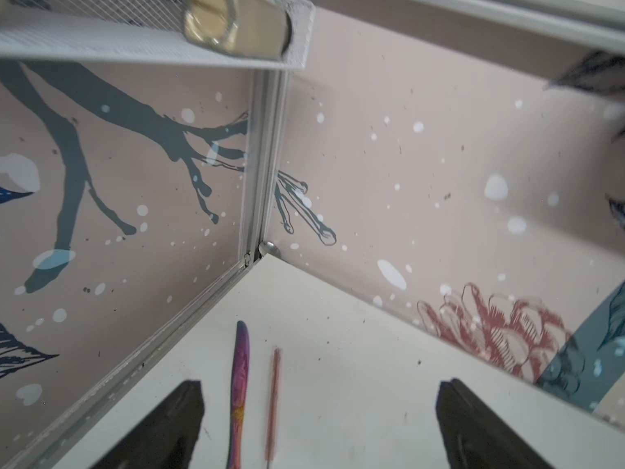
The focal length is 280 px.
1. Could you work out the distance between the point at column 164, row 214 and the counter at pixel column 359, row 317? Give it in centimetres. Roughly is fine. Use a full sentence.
The vector from the point at column 164, row 214 to the counter at pixel column 359, row 317 has a length of 32 centimetres.
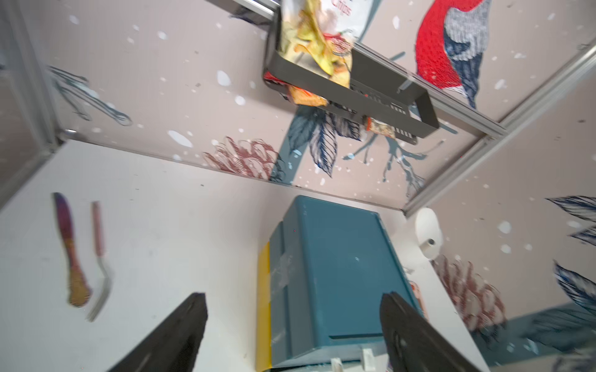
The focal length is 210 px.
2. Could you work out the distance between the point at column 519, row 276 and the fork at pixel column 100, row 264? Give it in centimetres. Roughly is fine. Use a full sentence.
The vector from the point at column 519, row 276 to the fork at pixel column 100, row 264 has a length of 105 centimetres.
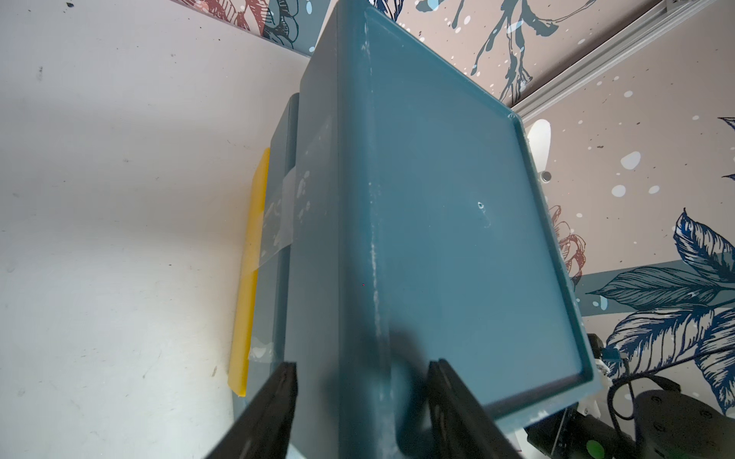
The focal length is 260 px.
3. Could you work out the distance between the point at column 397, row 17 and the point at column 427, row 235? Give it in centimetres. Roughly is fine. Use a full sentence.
The vector from the point at column 397, row 17 to the point at column 427, row 235 has a length of 49 centimetres.
